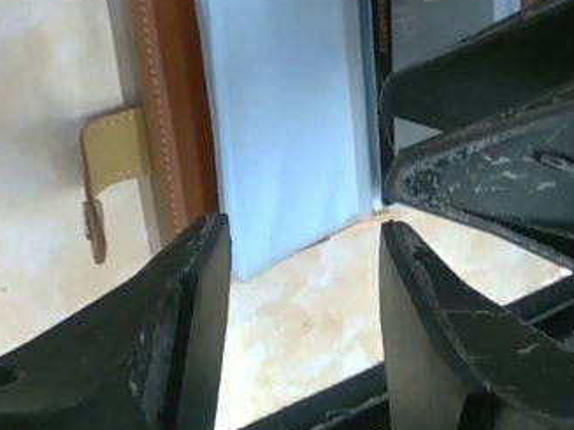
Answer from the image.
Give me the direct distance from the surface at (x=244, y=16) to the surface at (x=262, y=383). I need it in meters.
Just about 0.142 meters.

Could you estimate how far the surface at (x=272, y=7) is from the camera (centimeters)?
Looks like 20.5 centimeters.

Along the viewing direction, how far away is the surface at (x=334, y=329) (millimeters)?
About 294 millimeters from the camera.

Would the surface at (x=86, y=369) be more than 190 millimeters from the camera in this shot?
no

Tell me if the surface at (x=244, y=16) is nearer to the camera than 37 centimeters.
yes

